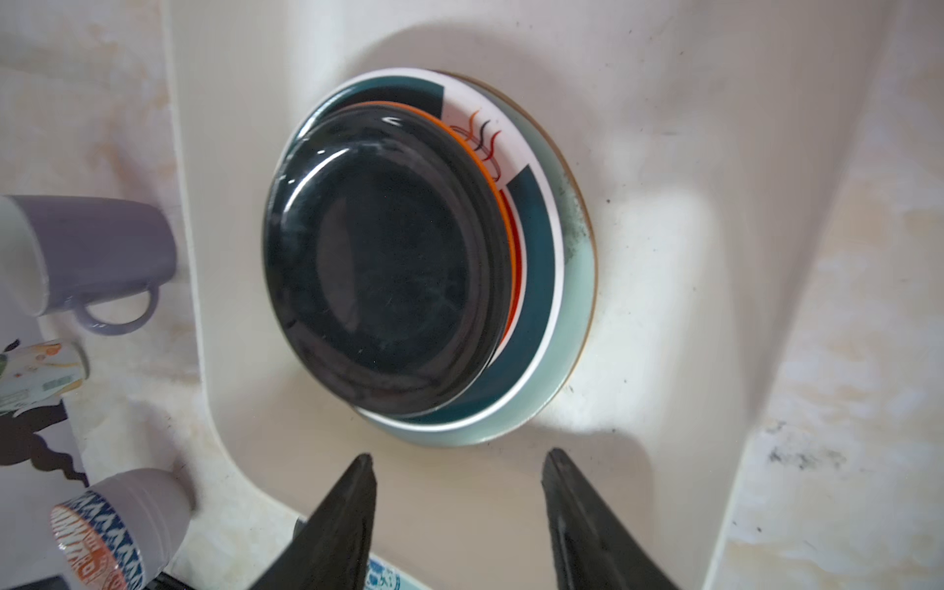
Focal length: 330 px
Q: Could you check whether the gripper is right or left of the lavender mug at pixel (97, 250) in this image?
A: right
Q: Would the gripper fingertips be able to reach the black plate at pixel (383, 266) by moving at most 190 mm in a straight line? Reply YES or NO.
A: YES
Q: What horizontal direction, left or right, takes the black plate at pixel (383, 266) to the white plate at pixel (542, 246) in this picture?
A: right
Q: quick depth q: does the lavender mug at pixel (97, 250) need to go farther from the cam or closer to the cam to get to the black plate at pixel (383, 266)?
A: closer
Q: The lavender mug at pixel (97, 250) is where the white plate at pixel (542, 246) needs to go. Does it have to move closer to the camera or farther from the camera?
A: farther
